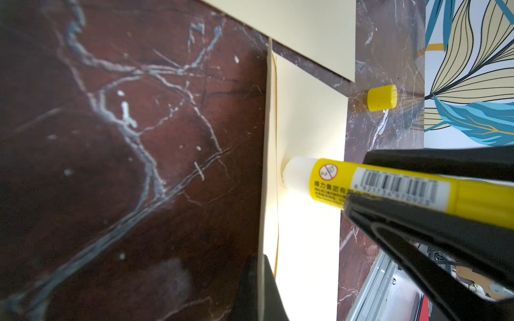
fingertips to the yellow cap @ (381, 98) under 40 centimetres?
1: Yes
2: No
1: Yes
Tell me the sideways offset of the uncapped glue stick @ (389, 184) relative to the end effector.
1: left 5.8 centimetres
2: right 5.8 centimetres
2: right 5.8 centimetres
